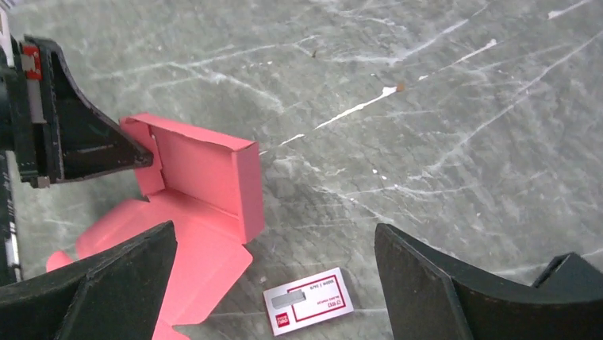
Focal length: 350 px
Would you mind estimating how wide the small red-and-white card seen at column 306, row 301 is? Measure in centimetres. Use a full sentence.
A gripper closing on the small red-and-white card seen at column 306, row 301 needs an opening of about 3.6 cm.
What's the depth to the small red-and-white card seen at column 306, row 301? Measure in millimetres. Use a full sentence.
Relative to the camera, the small red-and-white card seen at column 306, row 301 sits at a depth of 284 mm.
